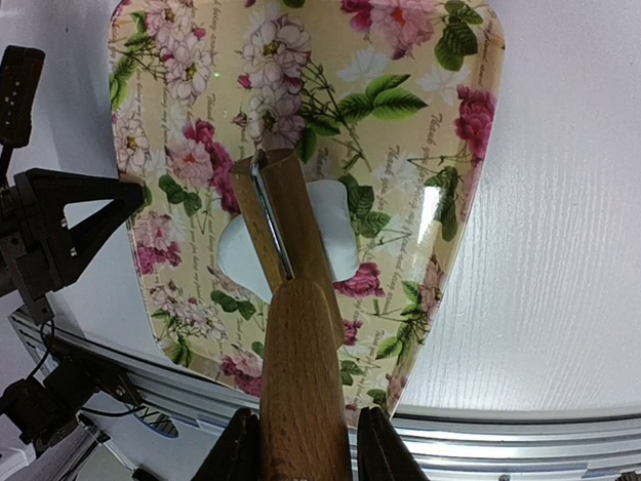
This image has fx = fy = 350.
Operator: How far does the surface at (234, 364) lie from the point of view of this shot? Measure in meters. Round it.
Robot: Estimated at 0.28 meters.
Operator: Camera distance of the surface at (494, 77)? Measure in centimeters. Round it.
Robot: 13 centimeters, roughly.
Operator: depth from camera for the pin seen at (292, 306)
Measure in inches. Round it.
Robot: About 5 inches from the camera.
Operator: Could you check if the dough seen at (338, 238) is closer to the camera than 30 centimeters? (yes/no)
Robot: yes
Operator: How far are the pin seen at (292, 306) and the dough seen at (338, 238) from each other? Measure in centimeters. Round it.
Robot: approx 5 centimeters
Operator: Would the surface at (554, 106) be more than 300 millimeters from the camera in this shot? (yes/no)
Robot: no
